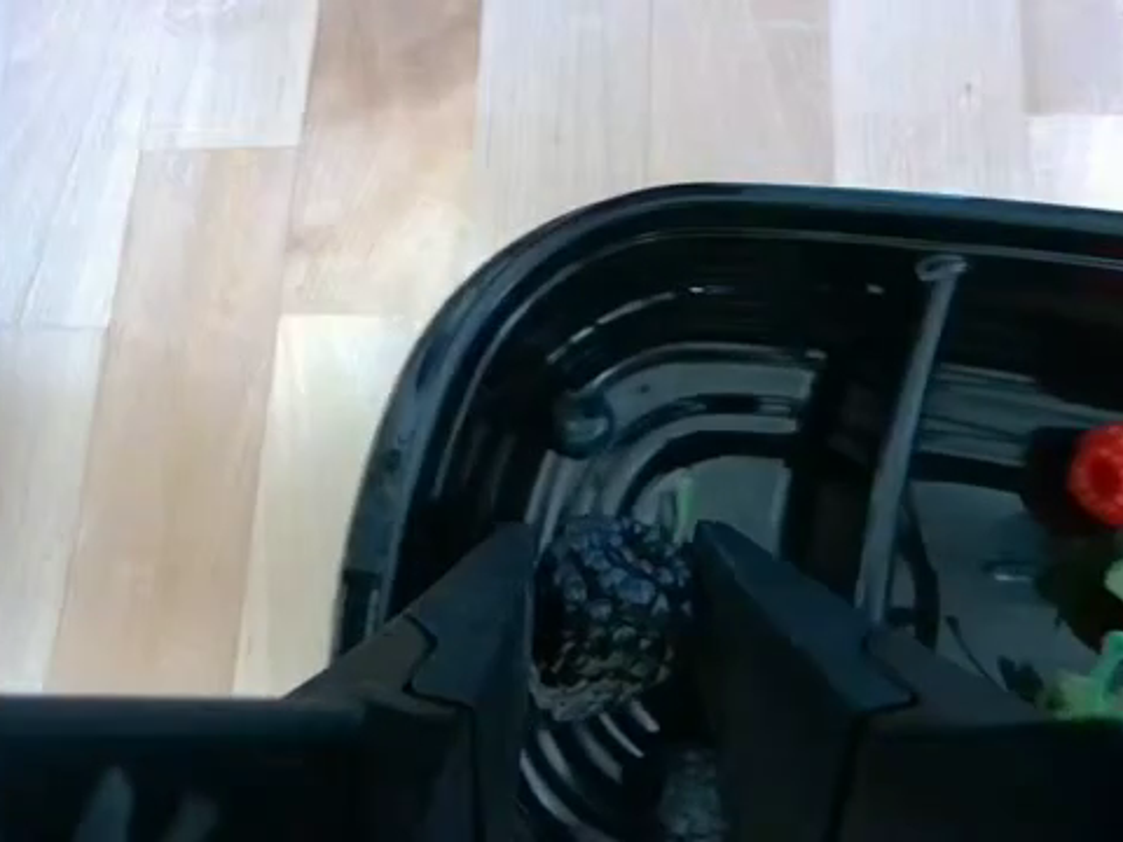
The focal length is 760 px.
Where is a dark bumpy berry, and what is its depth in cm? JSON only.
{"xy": [614, 583], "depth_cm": 9.9}
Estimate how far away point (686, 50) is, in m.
0.199
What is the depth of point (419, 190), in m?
0.198
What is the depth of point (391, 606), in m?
0.130
